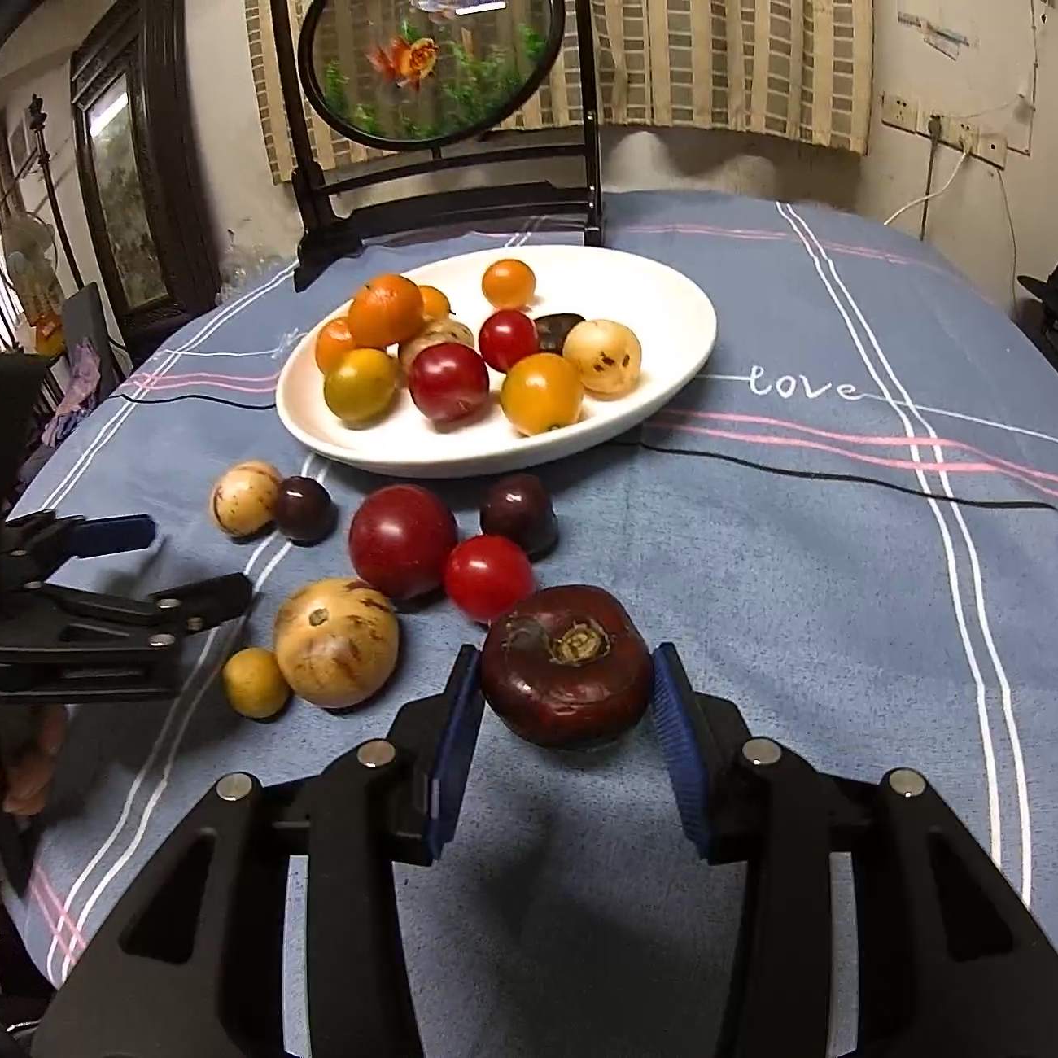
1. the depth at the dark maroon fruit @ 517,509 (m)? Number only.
0.176
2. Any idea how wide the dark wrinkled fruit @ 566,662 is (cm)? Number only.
3.8
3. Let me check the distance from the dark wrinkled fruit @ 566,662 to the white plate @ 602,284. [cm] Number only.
29.3
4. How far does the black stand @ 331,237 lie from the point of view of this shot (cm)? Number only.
48.9
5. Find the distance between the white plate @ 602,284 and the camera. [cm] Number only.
32.1
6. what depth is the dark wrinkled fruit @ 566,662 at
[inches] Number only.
4.3
